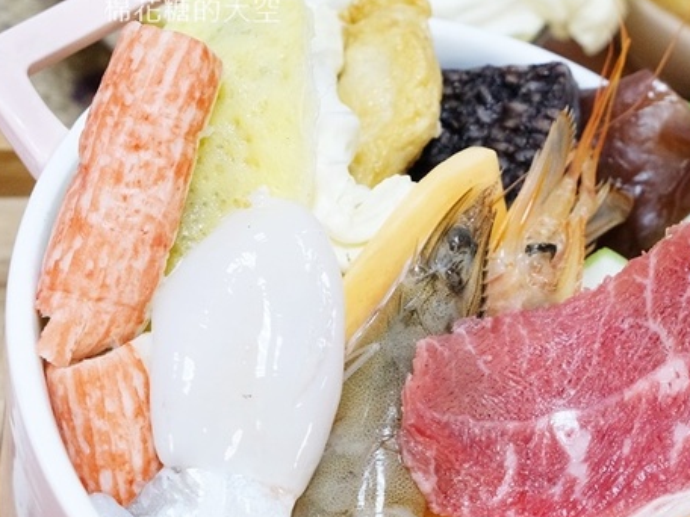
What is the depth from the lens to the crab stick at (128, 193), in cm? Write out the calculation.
Opposite edges: (170, 30), (69, 365)
Physical size across the view ≈ 7.3 cm
Size in pixels = √((170 - 69)² + (365 - 30)²) = 350 px
Focal length ≈ 1360 px
Distance from the camera = focal length × physical size / size in pixels = 1360 × 7.3 / 350 = 28.4 cm
